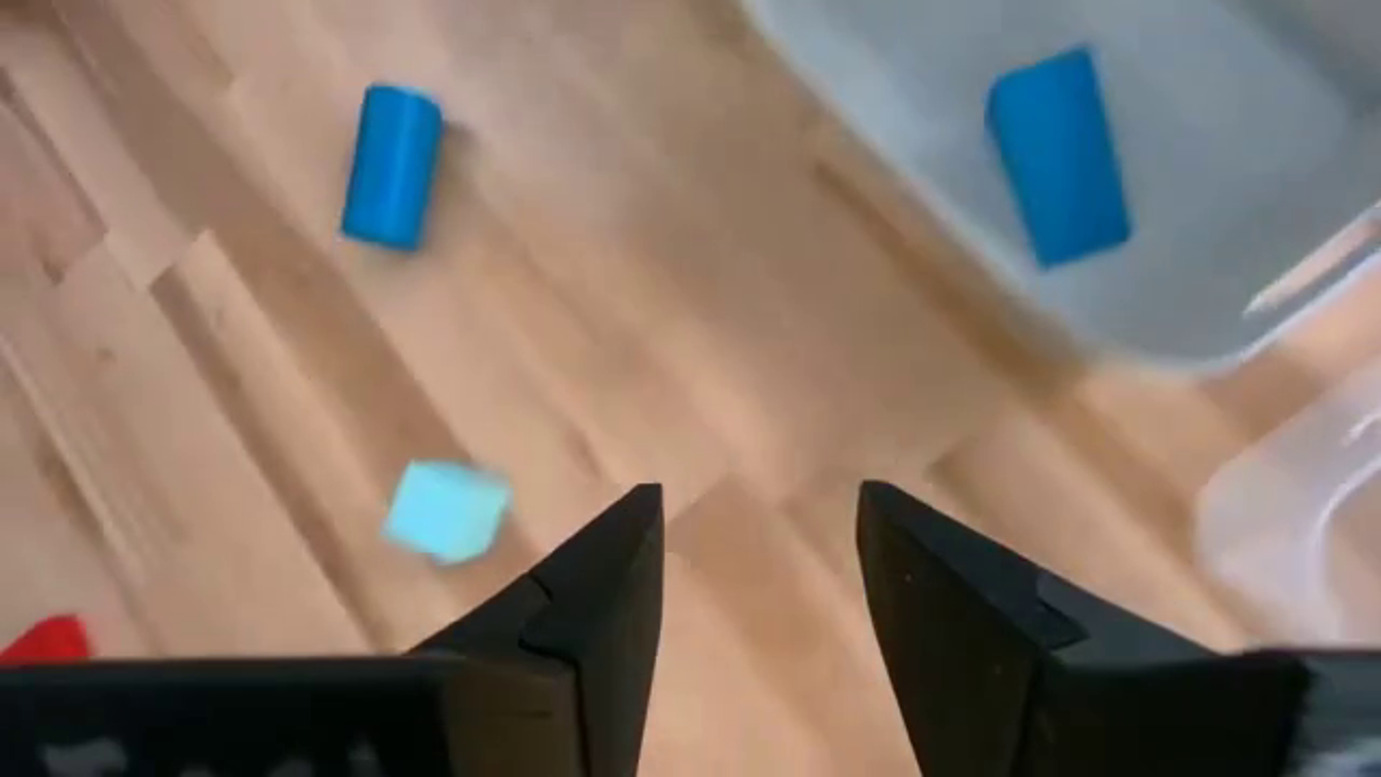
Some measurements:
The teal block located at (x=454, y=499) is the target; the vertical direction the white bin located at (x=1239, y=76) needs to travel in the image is down.
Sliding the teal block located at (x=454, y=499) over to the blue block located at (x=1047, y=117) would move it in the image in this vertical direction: up.
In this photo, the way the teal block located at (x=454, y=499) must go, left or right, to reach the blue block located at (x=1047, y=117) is right.
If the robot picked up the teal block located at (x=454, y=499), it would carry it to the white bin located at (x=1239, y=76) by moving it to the right in the frame.
